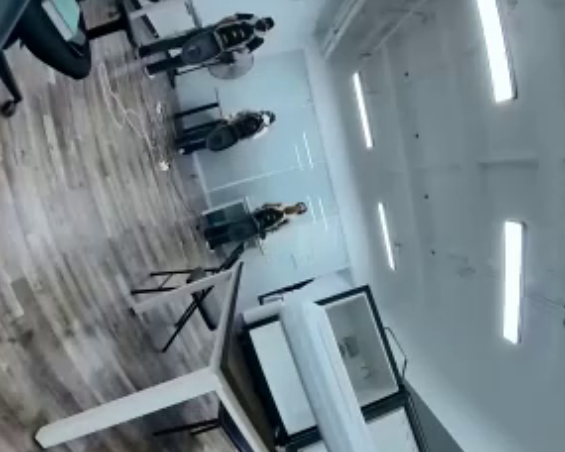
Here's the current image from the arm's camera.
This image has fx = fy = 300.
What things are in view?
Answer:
People, chairs, tables, ceiling lights, wood-look floor
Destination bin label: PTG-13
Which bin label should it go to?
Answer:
It should go to the bin labelled PTG-13.
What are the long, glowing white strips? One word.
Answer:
Lights
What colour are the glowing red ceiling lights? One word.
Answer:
White
What's the camera's distance to the point at pixel x=367, y=349 (meters)? Tell me briefly.
Answer:
The point at pixel x=367, y=349 sits about 1.04 m away.
